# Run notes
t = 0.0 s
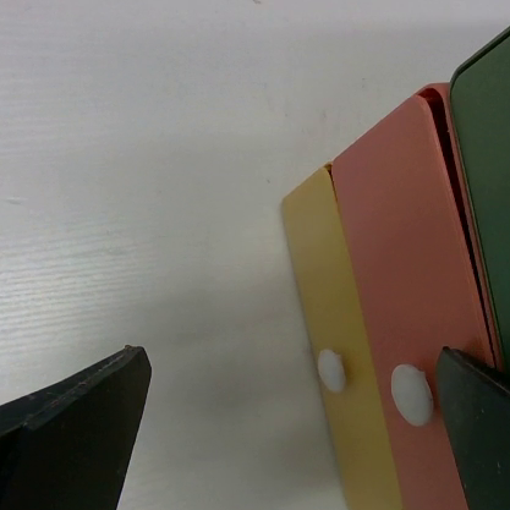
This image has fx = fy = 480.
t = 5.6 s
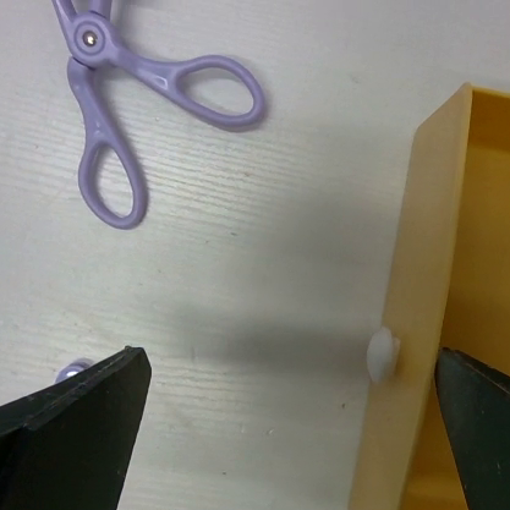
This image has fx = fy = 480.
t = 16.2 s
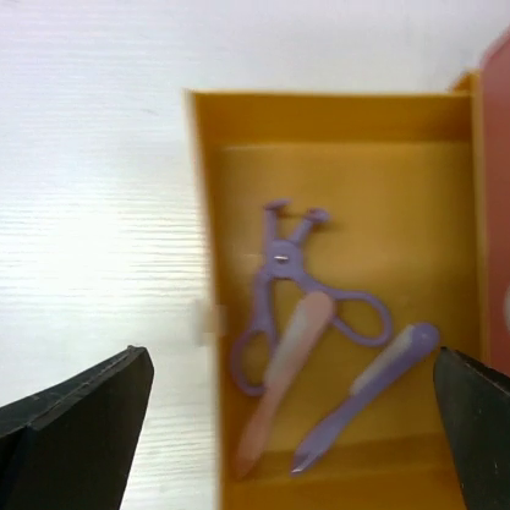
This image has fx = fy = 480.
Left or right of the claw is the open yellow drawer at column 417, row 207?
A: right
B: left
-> A
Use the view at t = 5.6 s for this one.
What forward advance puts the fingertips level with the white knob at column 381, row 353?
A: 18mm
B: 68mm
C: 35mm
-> A
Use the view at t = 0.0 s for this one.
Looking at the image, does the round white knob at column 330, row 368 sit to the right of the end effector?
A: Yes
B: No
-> A
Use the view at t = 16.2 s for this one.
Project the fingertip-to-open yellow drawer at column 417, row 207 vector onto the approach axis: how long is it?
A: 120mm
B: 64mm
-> A
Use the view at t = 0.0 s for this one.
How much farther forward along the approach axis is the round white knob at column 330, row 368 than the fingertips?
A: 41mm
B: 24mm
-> A
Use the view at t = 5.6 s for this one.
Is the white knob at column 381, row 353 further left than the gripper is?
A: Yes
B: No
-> B
